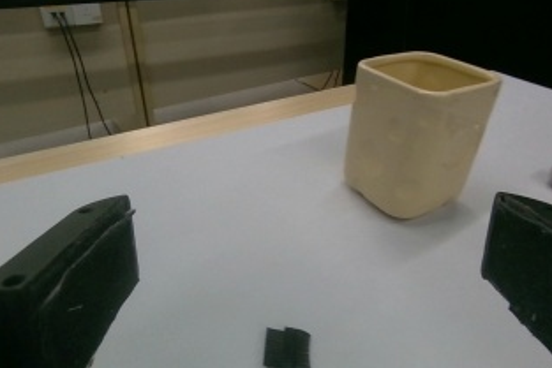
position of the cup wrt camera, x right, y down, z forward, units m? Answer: (0.097, -0.058, 0.241)
